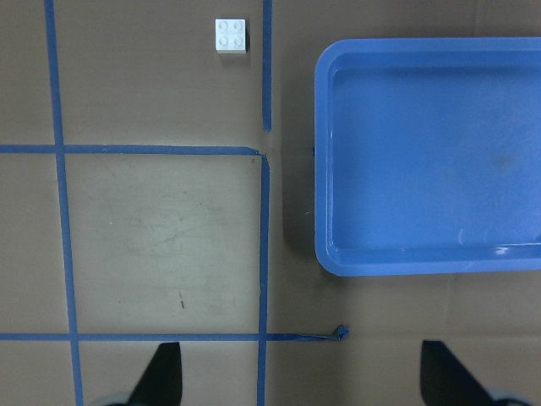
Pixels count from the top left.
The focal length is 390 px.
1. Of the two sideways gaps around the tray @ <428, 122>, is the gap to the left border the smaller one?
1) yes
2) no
2) no
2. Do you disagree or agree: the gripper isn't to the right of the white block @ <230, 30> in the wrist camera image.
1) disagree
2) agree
1) disagree
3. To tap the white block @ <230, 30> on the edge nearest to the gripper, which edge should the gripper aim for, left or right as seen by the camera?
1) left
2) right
2) right
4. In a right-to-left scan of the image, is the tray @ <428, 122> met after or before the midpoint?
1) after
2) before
2) before
